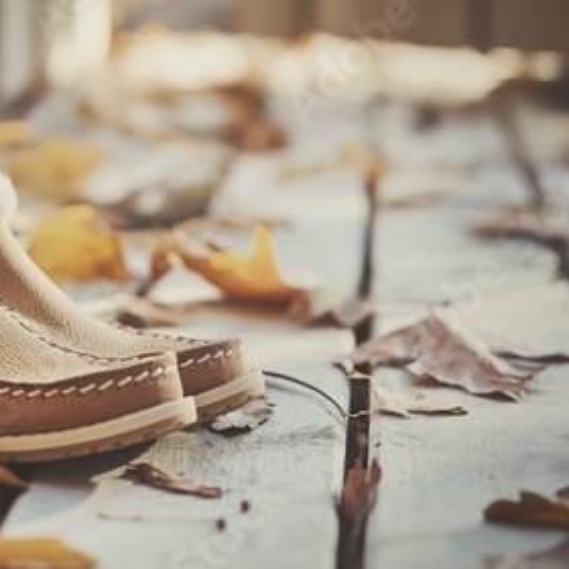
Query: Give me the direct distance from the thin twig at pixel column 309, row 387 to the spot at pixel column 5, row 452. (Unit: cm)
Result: 24.6
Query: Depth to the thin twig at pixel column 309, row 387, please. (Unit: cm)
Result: 140.0
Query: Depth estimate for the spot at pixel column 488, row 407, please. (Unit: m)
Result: 1.377
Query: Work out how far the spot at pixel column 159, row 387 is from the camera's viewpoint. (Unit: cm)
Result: 123.5
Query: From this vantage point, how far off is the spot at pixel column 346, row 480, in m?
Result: 1.236
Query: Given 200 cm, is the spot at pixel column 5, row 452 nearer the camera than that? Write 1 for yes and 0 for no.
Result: 1
